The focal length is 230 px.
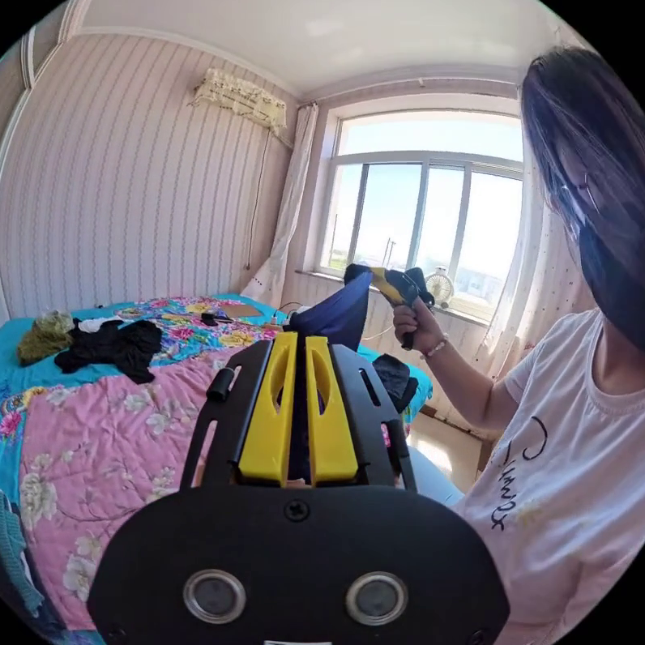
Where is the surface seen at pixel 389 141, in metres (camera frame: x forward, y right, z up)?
(1.977, 0.749, 1.949)

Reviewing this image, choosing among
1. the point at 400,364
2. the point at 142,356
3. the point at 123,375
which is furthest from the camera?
the point at 400,364

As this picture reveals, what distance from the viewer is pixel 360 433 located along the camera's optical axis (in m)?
0.070

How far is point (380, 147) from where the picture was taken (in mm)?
2060

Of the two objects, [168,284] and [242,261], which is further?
[242,261]

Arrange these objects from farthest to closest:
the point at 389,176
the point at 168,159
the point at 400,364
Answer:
the point at 389,176 → the point at 168,159 → the point at 400,364

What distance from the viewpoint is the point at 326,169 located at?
235.1cm

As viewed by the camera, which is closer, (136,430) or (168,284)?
(136,430)

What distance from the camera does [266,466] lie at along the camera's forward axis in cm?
5.8

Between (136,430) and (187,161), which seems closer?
(136,430)

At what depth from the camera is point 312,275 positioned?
246.8 centimetres

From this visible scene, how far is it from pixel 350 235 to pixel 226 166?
1.505 meters

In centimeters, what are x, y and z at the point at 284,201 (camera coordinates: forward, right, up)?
(241.5, -42.6, 140.2)

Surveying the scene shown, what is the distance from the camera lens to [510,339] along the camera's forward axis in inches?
53.12

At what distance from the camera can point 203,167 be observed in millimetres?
1724

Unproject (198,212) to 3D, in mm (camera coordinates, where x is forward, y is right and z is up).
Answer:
(1858, -1176, 1073)

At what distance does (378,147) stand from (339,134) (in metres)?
0.568

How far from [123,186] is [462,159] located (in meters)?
2.892

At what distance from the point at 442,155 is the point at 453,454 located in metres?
2.549

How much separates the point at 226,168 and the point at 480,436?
3514 mm

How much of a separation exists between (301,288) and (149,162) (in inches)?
79.98

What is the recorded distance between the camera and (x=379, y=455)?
6.3cm

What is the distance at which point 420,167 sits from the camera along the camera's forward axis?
5.999 ft
